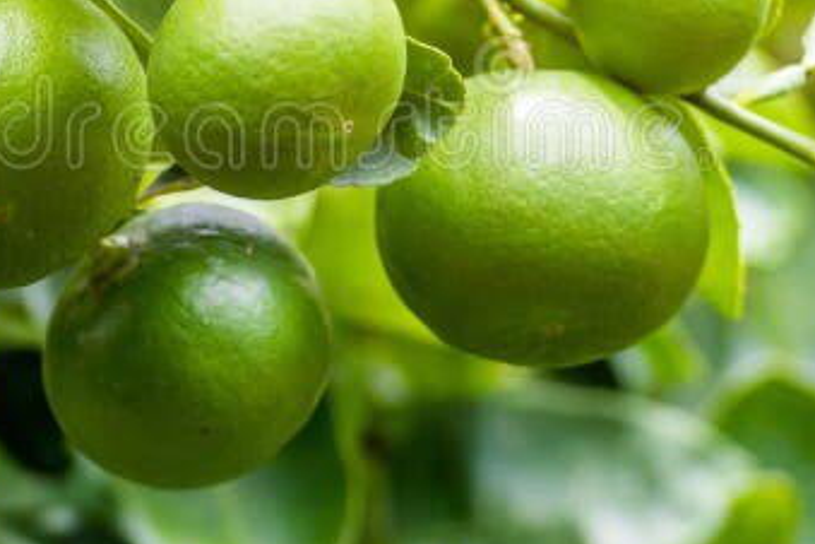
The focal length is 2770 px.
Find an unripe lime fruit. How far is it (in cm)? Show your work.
Location: (546, 222)
Edges: (388, 268), (700, 174)
Size in pixels = √((700 - 388)² + (268 - 174)²) = 326 px
Real size ≈ 4.6 cm
Distance from the camera = focal length × real size / size in pixels = 2770 × 4.6 / 326 = 39.1 cm
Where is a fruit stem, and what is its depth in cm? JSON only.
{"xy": [775, 133], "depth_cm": 41.5}
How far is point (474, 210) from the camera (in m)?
0.39
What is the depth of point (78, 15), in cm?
37.6
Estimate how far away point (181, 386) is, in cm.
39.4
